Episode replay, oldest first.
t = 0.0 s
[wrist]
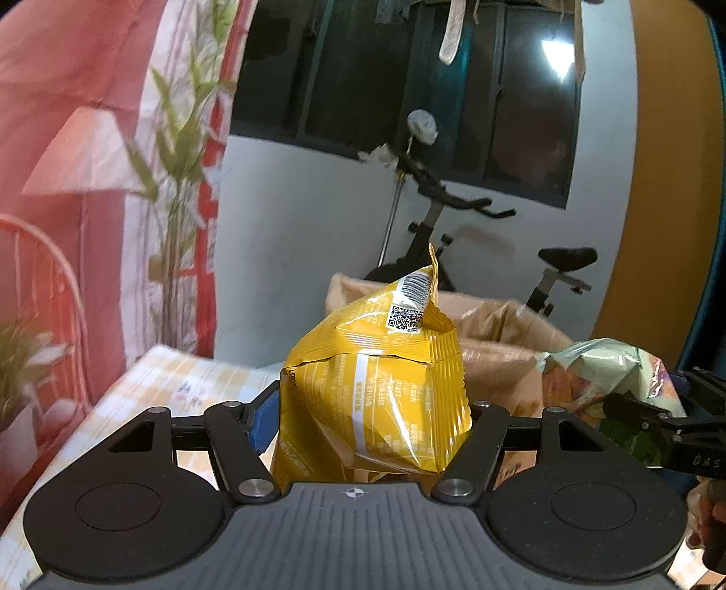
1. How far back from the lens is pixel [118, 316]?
I'd say 49.1 centimetres.
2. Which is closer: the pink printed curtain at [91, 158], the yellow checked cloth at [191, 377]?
That would be the pink printed curtain.
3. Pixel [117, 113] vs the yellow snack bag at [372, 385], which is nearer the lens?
Should be the yellow snack bag at [372, 385].
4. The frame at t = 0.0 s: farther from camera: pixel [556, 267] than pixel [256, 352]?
No
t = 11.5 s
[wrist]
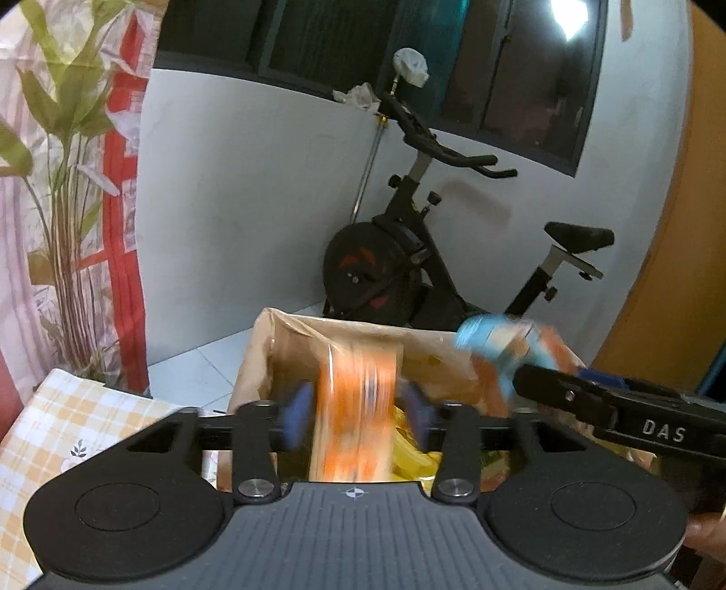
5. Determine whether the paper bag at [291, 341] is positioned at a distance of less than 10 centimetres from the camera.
No
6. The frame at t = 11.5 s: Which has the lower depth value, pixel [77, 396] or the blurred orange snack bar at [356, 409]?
The closer one is the blurred orange snack bar at [356, 409].
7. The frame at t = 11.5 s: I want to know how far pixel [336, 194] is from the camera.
144.4 centimetres from the camera.
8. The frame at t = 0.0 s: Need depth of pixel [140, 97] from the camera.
Its depth is about 38.2 centimetres.
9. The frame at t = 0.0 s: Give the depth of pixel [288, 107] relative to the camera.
The camera is 131.9 centimetres from pixel [288, 107].
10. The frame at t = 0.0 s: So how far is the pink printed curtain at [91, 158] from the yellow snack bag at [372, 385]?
It comes to 48.6 centimetres.
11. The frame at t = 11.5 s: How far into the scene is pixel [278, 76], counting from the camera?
Its depth is about 101.5 centimetres.
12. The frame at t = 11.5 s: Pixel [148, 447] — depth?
It's roughly 7.3 centimetres from the lens.
